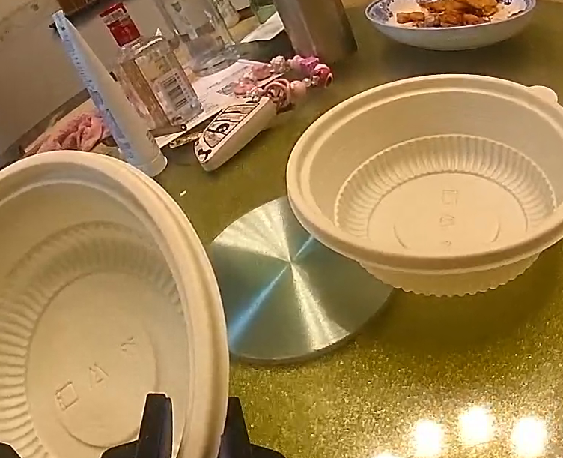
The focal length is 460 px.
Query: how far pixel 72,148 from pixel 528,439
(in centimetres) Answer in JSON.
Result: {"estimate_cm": 48.2}
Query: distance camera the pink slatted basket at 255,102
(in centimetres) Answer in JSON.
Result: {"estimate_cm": null}
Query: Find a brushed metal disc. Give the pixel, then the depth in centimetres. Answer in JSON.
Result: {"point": [288, 291], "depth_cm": 23.4}
